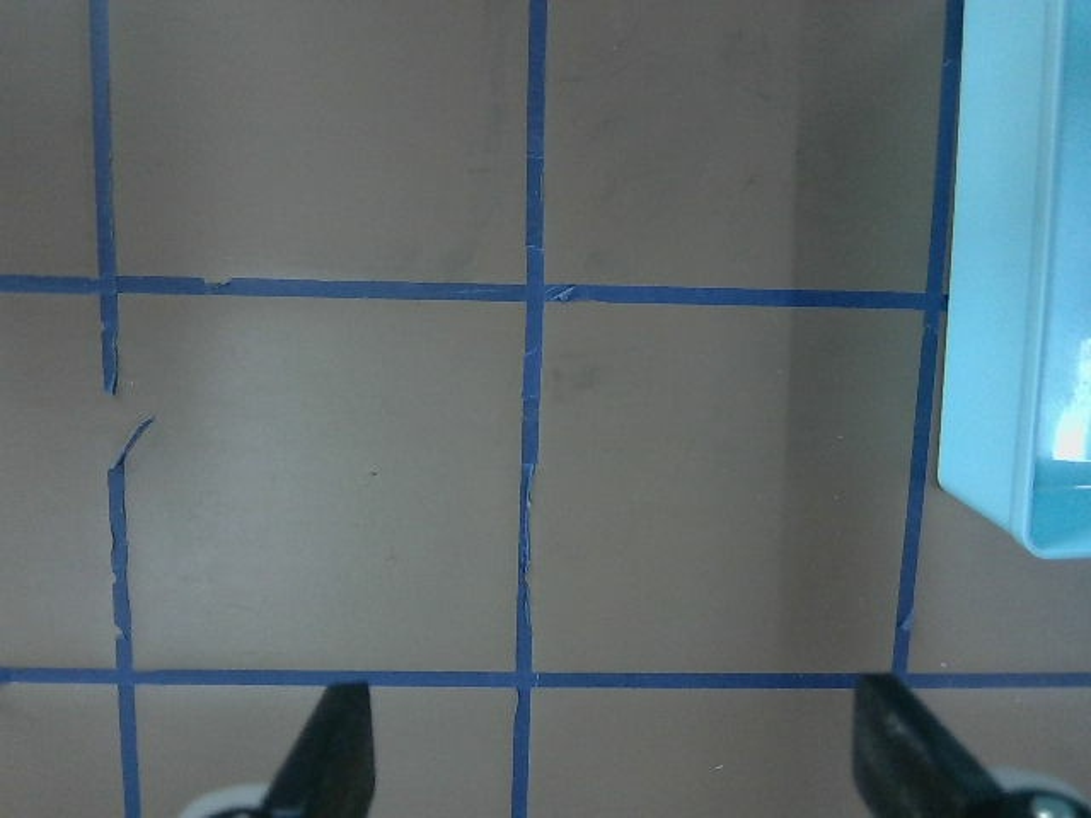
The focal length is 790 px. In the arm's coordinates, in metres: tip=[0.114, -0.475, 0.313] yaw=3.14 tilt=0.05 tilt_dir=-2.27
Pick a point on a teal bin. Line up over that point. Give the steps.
Teal bin: pixel (1016, 365)
Where the gripper would land: (552, 468)
Gap right in the image ≈ 0.236 m
Gap up in the image ≈ 0.056 m
Image right, in the arm's axes = (cos(yaw), sin(yaw)) = (cos(3.14), sin(3.14)) = (-1.000, 0.002)
Image up, in the arm's axes = (-sin(yaw), cos(yaw)) = (-0.002, -1.000)
Move = gap right × image right + gap up × image up = 0.236 × (-1.000, 0.002) + 0.056 × (-0.002, -1.000) = (-0.236, -0.056) m
New position = tip + move = (0.114, -0.475) + (-0.236, -0.056) = (-0.122, -0.531) m
Length of the move = √((-0.236)² + (-0.056)²) = 0.243 m
Already lined up (within 0.02 m)? 0.243 ≥ 0.02, so no
